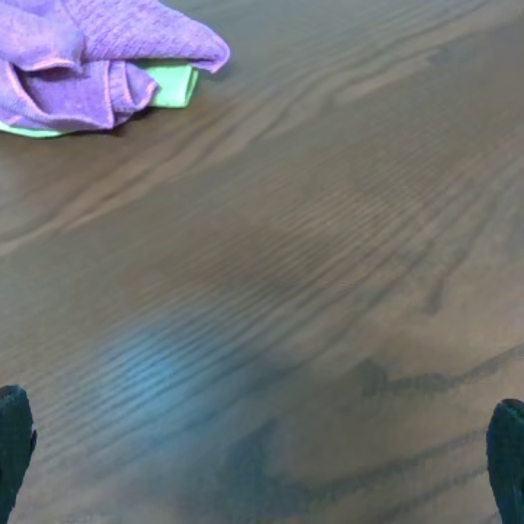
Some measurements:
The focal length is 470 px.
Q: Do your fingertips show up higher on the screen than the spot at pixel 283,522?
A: Yes
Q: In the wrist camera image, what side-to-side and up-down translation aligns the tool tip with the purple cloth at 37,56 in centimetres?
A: Left by 16.5 centimeters, up by 6.4 centimeters
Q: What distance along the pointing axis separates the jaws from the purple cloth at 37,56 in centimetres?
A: 30.4 centimeters
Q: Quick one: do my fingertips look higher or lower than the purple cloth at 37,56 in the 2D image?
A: Lower
